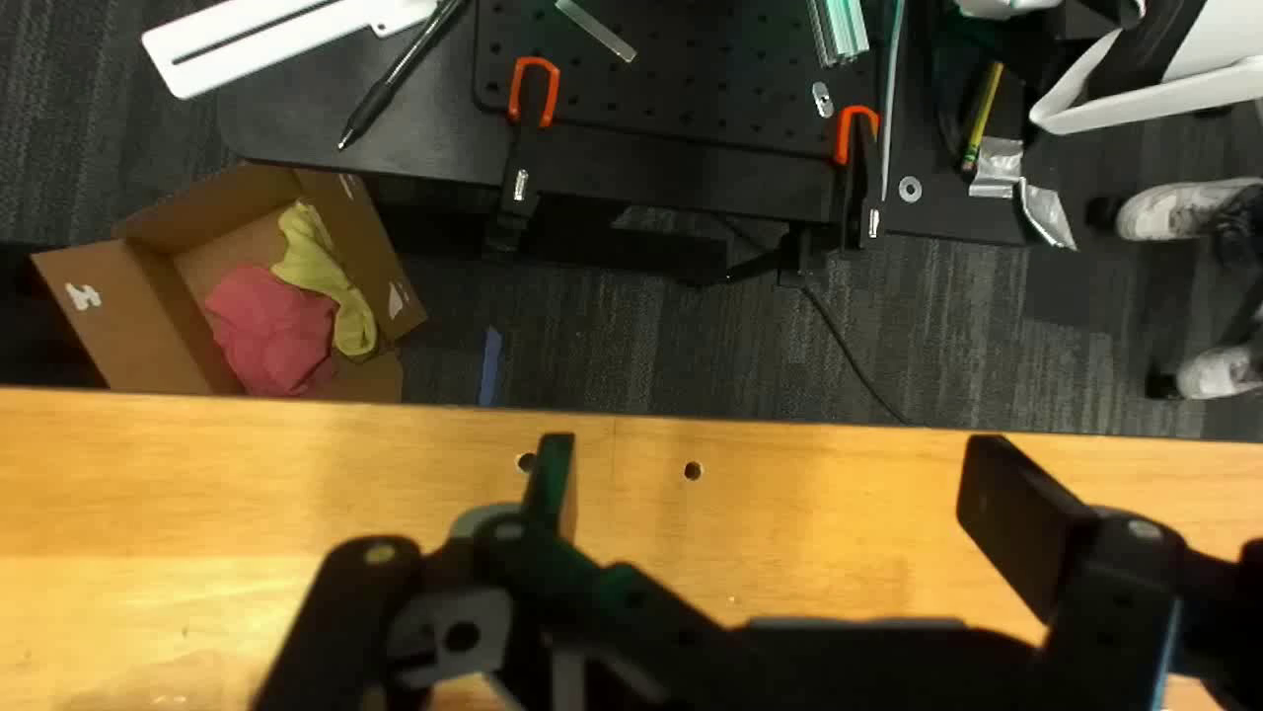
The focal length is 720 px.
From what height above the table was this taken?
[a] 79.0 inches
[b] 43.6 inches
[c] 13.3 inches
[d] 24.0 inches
c
